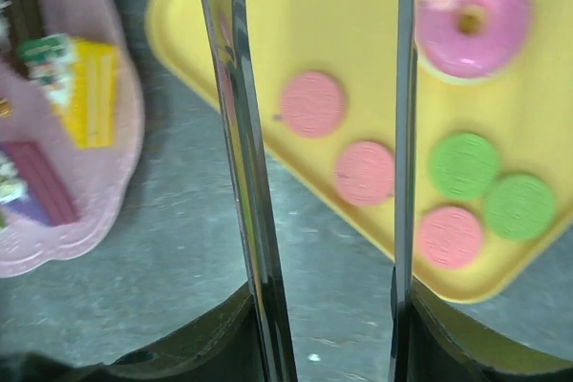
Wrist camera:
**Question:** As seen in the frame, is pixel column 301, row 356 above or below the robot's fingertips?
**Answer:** below

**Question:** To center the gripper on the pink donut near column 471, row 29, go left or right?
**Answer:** right

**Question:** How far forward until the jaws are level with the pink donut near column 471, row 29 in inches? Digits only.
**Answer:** 6.1

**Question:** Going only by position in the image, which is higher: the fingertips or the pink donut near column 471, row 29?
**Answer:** the pink donut near column 471, row 29

